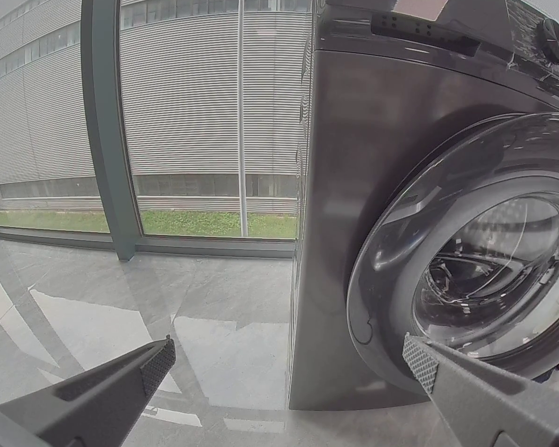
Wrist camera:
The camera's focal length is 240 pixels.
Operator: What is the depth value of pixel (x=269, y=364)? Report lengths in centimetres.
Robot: approximately 64.7 cm
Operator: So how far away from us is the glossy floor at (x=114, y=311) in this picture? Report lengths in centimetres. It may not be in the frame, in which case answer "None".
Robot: approximately 78.4 cm
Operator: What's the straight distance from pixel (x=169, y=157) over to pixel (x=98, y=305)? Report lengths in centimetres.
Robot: approximately 68.4 cm
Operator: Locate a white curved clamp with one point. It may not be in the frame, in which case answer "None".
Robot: None
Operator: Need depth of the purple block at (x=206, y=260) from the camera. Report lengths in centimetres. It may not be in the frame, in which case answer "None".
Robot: None
